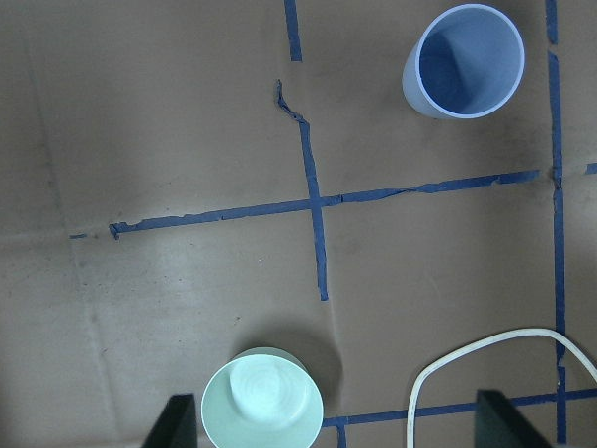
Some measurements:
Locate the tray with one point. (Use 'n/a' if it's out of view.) n/a
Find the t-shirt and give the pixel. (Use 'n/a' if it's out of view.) n/a
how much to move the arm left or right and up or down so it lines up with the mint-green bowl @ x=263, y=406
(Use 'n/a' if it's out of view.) 0.051 m to the left, 0.154 m down.
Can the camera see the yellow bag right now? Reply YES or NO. NO.
